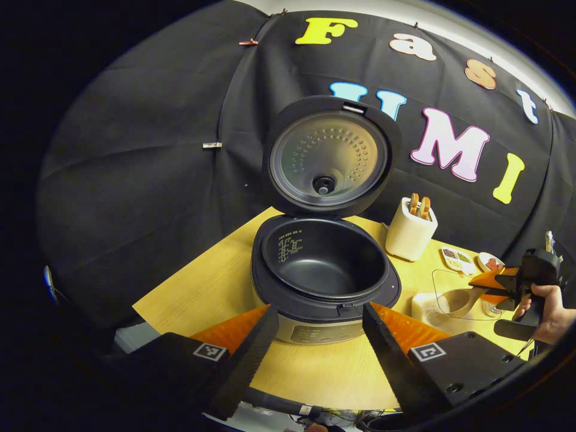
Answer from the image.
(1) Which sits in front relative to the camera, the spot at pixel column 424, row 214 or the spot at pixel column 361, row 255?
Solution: Measured from the camera, the closer of the spot at pixel column 424, row 214 and the spot at pixel column 361, row 255 is the spot at pixel column 361, row 255.
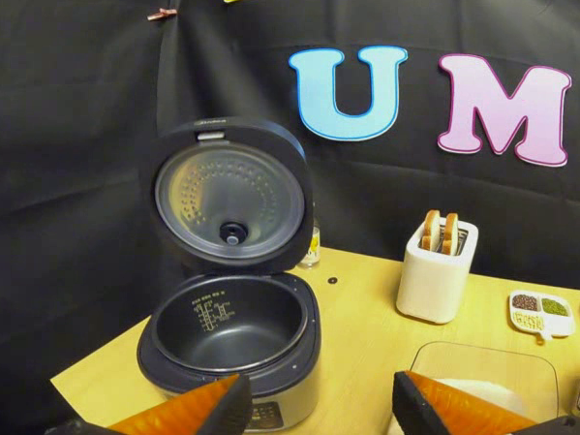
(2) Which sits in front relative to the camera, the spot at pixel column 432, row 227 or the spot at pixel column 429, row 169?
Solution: Measured from the camera, the closer of the spot at pixel column 432, row 227 and the spot at pixel column 429, row 169 is the spot at pixel column 432, row 227.
